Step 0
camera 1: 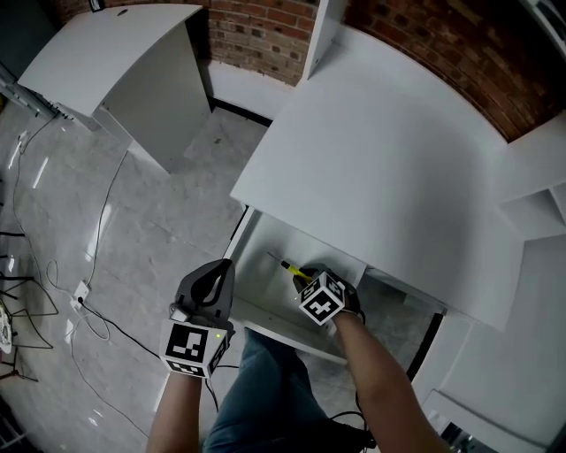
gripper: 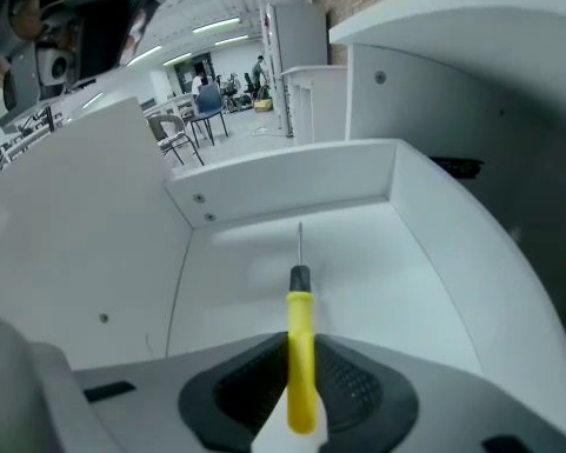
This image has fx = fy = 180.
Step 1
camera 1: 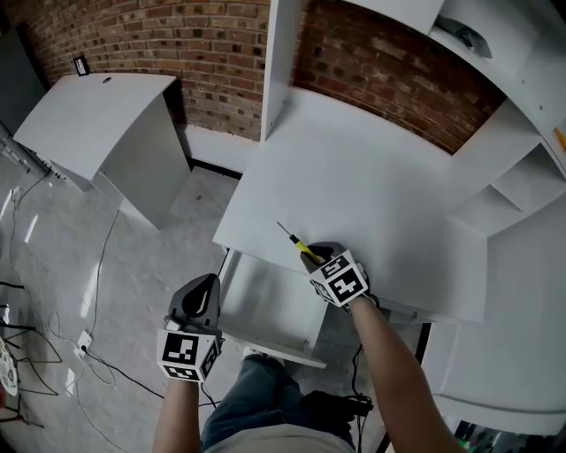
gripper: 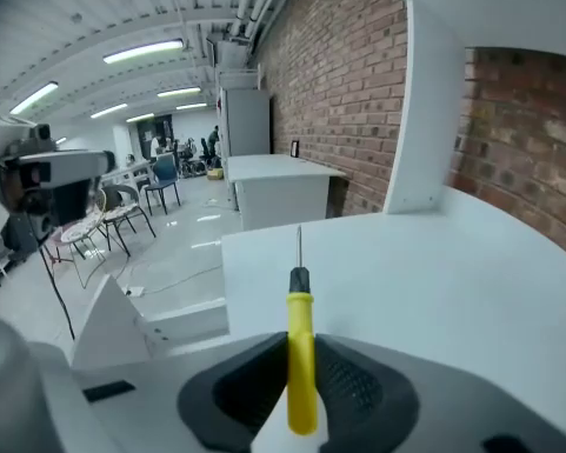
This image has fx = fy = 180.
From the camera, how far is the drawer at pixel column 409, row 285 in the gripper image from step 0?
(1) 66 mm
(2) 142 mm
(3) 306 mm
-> 2
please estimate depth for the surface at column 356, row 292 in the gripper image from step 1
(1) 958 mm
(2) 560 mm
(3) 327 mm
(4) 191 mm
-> 4
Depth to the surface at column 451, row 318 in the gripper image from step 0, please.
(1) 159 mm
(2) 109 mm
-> 2
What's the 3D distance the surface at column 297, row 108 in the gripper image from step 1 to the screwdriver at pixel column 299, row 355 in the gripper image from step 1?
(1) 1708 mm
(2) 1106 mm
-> 1
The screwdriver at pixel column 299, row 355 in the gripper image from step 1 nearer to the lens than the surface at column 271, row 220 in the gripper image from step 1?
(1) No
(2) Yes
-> 2
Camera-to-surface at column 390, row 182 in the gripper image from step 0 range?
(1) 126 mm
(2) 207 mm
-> 2
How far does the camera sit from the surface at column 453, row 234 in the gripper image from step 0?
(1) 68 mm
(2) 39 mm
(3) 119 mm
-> 3
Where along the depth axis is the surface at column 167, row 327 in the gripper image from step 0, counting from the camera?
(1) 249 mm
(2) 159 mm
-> 2
